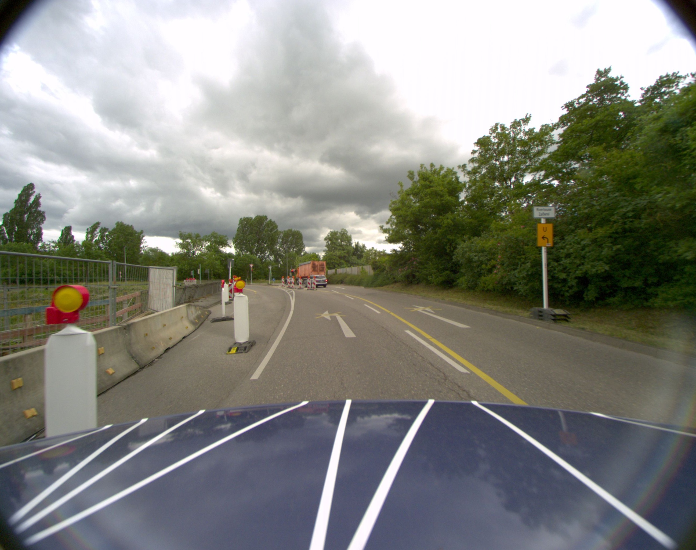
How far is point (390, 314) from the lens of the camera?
32.5ft

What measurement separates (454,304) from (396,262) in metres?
11.2

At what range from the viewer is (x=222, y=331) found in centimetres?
797

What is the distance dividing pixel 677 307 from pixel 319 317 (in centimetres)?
942

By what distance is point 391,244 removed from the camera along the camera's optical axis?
67.2 feet

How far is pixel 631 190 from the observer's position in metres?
5.95

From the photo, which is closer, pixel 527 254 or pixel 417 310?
pixel 527 254

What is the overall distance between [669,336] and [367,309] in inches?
349

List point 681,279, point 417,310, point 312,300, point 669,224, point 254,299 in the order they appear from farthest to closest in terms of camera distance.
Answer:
1. point 254,299
2. point 312,300
3. point 417,310
4. point 681,279
5. point 669,224

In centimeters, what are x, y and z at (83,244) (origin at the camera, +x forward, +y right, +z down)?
(5110, -5556, -699)

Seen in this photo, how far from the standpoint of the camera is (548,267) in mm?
7240

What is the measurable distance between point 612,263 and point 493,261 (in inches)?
186

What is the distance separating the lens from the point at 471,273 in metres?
12.1

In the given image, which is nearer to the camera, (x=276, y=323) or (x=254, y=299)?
(x=276, y=323)

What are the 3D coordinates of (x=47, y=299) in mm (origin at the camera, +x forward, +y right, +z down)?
(33785, -41667, 2981)

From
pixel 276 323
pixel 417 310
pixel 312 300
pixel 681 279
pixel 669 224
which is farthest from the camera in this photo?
pixel 312 300

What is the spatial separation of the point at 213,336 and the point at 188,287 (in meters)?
9.22

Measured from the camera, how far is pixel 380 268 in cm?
2591

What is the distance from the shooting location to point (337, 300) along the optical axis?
1624 centimetres

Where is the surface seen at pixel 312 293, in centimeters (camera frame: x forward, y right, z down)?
(2159, -323, 143)

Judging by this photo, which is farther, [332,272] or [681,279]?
[332,272]

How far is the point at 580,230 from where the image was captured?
690cm

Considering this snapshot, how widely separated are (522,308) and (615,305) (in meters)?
3.05
